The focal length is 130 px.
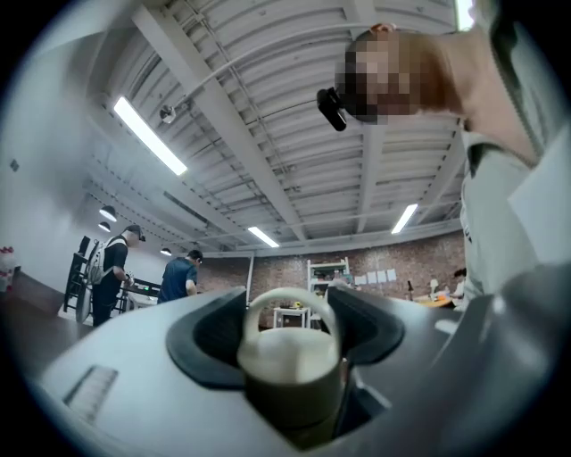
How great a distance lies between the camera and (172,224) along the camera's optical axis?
128.34 inches

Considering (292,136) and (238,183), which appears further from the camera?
(238,183)

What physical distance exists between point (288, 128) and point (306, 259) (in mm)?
3337

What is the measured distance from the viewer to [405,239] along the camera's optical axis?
3048mm

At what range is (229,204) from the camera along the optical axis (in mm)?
2868

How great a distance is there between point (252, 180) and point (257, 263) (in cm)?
295.6

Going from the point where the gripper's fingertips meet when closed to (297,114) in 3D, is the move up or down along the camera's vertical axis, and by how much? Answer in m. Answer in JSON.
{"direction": "up", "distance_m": 1.329}

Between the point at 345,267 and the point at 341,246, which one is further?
the point at 341,246

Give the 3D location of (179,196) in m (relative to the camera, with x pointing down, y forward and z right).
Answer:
(-0.549, 2.181, -2.051)

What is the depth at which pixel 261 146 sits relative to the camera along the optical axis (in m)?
1.684

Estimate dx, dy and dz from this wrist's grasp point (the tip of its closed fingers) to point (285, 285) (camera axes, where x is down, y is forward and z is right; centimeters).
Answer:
(169.6, 359.5, -0.2)

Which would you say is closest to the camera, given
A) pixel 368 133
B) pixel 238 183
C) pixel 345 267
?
pixel 368 133

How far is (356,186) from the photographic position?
2248mm

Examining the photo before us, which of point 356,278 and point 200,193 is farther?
point 356,278

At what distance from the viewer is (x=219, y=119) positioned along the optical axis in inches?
41.56

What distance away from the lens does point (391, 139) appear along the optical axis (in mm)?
1390

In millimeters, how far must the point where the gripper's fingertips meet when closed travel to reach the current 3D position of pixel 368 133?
1883

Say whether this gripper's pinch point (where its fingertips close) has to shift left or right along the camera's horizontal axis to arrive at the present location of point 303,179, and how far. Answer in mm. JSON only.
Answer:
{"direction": "right", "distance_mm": 297}

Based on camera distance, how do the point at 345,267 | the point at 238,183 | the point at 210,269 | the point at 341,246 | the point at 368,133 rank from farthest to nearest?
the point at 210,269
the point at 341,246
the point at 345,267
the point at 238,183
the point at 368,133

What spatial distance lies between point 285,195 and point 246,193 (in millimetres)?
766

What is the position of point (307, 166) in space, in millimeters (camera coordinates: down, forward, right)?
(-904, 1955, 332)

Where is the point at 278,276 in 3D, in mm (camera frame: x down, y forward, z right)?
(1548, 3900, -209)

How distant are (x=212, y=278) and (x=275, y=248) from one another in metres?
2.664

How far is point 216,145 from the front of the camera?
1.608m

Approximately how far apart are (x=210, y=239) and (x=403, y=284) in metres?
5.983

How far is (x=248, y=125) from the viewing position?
140.0 cm

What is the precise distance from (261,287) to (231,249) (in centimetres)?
187.1
